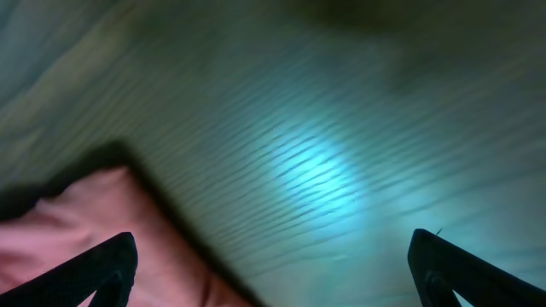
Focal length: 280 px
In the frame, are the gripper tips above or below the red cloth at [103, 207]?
below

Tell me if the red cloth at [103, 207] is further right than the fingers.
nope

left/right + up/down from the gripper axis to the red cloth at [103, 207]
left: 11.2 cm and down: 3.8 cm

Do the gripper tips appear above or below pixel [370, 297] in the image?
above

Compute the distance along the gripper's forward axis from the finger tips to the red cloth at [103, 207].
about 7.9 cm

